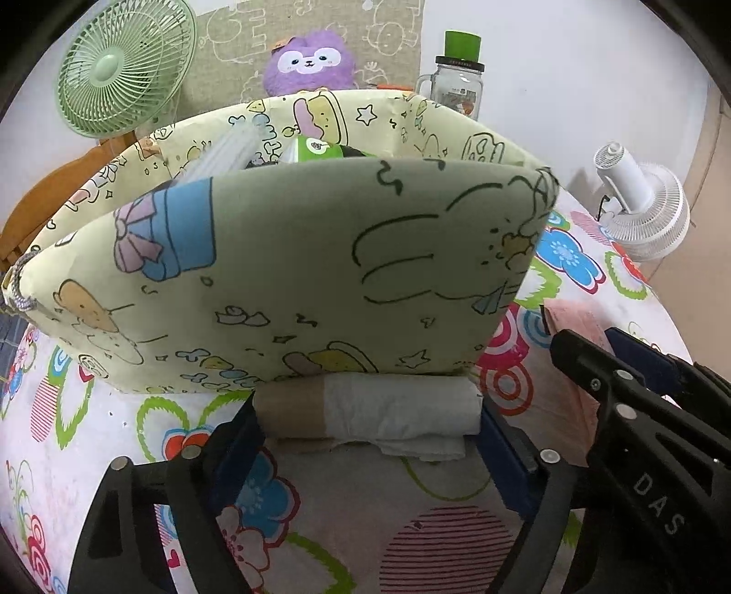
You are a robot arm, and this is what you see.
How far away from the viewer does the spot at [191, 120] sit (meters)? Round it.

0.13

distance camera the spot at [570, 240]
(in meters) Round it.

0.21

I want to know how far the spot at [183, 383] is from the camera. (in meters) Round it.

0.10

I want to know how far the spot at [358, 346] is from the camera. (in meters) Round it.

0.09

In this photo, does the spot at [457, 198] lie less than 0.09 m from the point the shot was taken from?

Yes.

